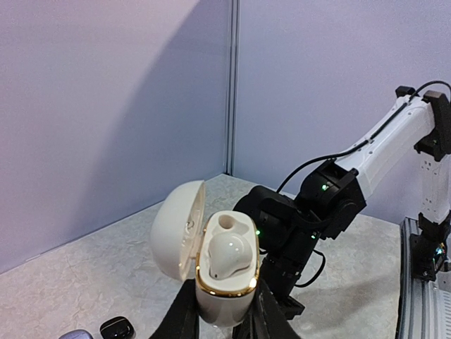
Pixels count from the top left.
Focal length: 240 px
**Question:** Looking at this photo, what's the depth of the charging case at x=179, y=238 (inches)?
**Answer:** I'd estimate 2.9 in.

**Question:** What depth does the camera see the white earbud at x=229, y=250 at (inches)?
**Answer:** I'd estimate 3.0 in.

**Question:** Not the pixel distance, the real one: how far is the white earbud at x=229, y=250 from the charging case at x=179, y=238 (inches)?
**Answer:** It's about 0.7 in.

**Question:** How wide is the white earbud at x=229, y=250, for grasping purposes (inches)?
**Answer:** Approximately 0.6 in.

